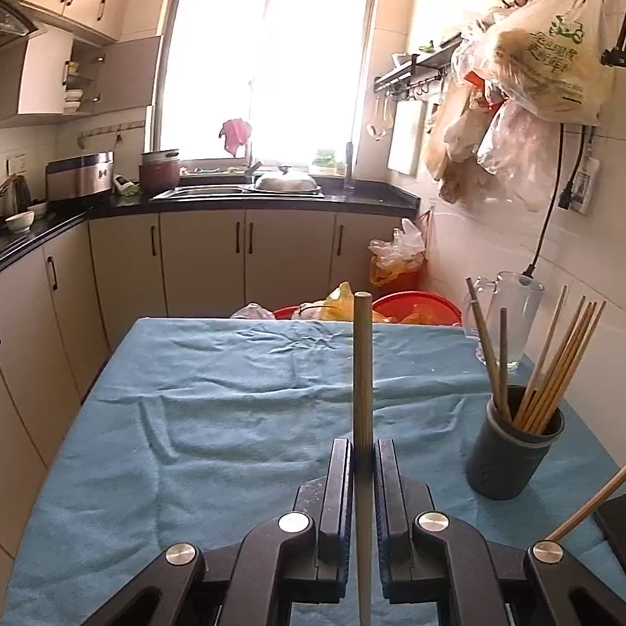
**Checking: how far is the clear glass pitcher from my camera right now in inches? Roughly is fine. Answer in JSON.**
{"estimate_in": 21}

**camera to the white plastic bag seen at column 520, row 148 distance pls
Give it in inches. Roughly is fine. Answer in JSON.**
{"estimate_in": 26}

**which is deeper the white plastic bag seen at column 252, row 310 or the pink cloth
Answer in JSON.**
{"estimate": "pink cloth"}

